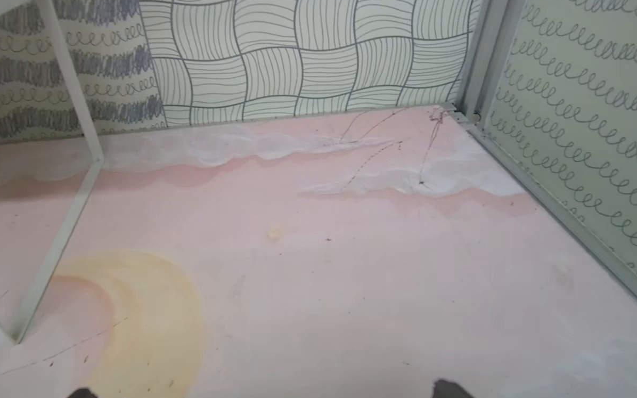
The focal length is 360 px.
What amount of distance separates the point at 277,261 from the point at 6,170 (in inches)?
12.28

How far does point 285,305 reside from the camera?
9.18 inches

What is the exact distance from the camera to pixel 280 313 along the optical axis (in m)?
0.228

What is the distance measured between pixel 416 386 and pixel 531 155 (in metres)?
0.328

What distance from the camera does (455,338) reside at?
0.226m

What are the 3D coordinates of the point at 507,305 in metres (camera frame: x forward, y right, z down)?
(0.246, 0.115, 0.062)

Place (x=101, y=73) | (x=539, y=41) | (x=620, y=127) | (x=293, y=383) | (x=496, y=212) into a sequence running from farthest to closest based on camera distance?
1. (x=539, y=41)
2. (x=101, y=73)
3. (x=620, y=127)
4. (x=496, y=212)
5. (x=293, y=383)

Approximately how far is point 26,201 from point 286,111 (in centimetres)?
30.3

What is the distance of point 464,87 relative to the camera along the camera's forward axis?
0.490 meters

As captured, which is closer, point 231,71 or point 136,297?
point 136,297

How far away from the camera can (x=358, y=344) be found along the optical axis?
8.54 inches

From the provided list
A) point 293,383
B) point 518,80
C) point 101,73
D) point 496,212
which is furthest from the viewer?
point 518,80

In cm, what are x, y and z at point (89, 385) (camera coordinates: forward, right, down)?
(18.3, -12.9, 9.8)

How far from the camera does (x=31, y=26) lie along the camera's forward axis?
0.338m

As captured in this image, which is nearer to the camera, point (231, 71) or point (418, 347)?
point (418, 347)

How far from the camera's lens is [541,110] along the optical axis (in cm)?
41.9

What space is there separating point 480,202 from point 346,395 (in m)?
0.198

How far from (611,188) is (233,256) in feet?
1.077

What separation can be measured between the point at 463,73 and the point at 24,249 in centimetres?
51.0

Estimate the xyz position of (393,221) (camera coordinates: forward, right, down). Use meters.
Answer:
(0.301, 0.057, 0.017)

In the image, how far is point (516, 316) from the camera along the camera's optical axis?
0.241 meters

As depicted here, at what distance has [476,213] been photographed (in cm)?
31.2
